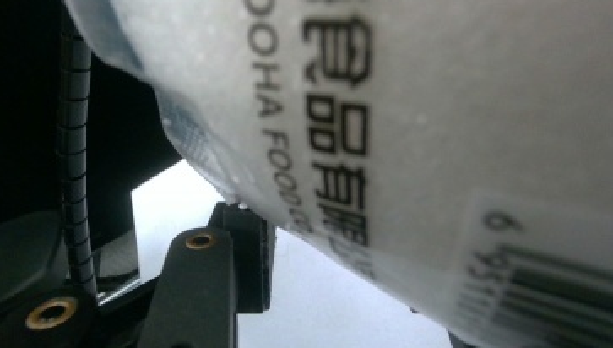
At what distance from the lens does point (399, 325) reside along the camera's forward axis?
203mm

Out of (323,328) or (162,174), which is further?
(162,174)

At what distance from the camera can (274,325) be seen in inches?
9.06

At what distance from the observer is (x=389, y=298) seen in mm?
216

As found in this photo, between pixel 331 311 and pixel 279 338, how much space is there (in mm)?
36

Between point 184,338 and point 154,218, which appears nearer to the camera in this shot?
point 184,338

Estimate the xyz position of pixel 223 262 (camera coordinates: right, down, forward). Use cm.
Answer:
(-1.7, 1.8, 7.6)

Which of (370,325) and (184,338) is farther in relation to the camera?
(370,325)

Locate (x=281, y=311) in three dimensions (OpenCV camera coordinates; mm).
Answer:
(-16, 87, 235)

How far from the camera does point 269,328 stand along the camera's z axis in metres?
0.230

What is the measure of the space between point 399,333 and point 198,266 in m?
0.160

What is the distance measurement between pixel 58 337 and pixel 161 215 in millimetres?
310

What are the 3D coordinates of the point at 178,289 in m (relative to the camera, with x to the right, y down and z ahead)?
(-0.024, 0.022, 0.068)

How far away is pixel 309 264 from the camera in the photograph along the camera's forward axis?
0.251 meters

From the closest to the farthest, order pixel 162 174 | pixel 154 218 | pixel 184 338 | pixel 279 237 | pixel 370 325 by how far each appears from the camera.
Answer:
pixel 184 338
pixel 370 325
pixel 279 237
pixel 154 218
pixel 162 174

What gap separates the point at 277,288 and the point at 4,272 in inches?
6.71

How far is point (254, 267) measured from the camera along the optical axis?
9.3cm

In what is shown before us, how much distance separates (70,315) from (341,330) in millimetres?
173

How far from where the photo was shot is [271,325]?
0.231 m

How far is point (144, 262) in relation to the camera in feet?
1.044

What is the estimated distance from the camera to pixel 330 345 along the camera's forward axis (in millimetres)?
209

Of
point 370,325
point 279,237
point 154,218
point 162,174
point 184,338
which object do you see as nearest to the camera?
point 184,338

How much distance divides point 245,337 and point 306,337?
4.1 centimetres
